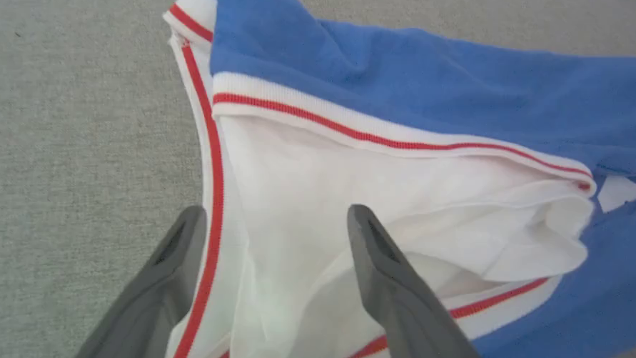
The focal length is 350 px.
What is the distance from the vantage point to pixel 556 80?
0.216m

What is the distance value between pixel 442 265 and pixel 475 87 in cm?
9.8

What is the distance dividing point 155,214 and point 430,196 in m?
0.113

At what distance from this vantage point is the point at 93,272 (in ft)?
0.413

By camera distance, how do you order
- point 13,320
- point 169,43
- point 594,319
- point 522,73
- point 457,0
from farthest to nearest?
point 457,0 > point 522,73 > point 169,43 > point 594,319 > point 13,320

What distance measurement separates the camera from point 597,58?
0.233 m

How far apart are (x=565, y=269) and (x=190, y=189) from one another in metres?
0.160

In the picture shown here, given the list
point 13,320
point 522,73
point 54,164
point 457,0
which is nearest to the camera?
point 13,320

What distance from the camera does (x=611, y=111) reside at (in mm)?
215

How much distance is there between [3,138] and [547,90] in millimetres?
281

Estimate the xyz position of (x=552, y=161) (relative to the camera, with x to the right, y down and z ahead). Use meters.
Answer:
(0.106, -0.008, 0.167)

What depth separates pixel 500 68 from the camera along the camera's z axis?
208mm

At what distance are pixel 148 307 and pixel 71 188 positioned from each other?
0.099 meters

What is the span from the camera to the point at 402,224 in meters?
0.144

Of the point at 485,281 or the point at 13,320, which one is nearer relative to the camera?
the point at 13,320

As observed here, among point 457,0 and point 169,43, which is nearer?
point 169,43

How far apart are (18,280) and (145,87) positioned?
0.315ft

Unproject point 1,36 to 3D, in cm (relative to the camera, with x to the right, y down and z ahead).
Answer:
(-16.6, -7.5, 16.5)

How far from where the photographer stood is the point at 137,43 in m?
0.177

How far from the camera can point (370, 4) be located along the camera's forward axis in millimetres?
236

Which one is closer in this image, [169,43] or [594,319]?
[594,319]

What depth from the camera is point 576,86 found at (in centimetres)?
21.4

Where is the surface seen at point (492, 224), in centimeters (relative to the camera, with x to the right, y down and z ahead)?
(7.1, 1.9, 15.1)
